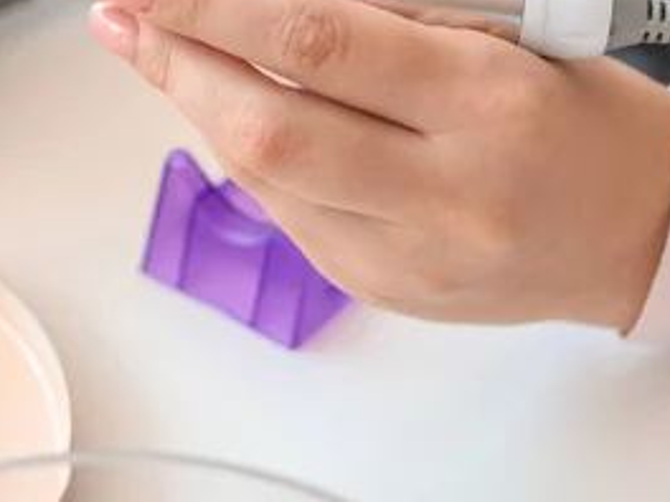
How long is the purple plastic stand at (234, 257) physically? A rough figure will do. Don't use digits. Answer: Fifty-five millimetres.
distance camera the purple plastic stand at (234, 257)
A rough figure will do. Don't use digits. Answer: Six hundred eighty-seven millimetres.
